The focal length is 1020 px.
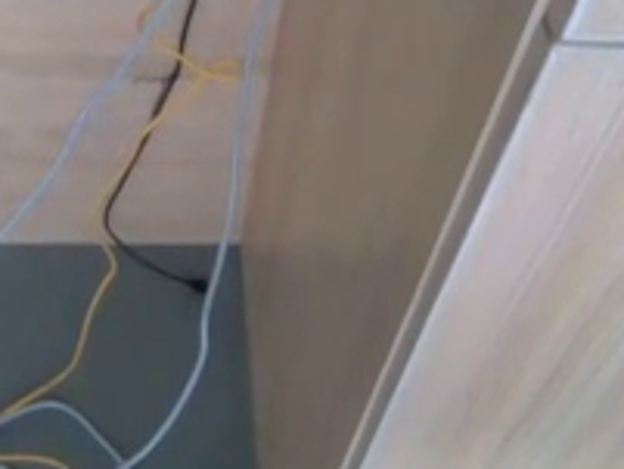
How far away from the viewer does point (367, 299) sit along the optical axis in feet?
2.321

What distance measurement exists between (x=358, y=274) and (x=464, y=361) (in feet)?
0.394

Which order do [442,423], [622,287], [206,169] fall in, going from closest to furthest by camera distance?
1. [622,287]
2. [442,423]
3. [206,169]

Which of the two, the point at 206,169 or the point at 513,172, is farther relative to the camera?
the point at 206,169

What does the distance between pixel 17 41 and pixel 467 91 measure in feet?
2.200

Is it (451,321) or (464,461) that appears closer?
(451,321)

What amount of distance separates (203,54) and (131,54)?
0.076 meters

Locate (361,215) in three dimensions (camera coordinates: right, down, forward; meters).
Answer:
(0.033, -0.011, 0.728)

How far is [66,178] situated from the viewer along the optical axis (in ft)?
4.044

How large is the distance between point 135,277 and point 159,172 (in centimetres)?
15.3

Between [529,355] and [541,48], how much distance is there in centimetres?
25.2

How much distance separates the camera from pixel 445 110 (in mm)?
550

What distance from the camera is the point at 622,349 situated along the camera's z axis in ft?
2.130

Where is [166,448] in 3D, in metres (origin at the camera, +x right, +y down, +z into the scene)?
(-0.167, 0.246, 1.204)

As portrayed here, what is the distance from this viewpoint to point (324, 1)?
0.842m

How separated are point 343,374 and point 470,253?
253mm

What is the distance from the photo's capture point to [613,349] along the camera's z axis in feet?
2.126

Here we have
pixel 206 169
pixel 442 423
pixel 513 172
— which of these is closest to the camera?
pixel 513 172

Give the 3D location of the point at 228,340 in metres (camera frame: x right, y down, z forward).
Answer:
(-0.103, 0.131, 1.287)

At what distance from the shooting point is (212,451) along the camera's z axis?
1210mm

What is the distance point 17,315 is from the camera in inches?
49.69

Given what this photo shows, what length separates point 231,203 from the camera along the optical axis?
1.296m

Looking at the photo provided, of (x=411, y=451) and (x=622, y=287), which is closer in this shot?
(x=622, y=287)
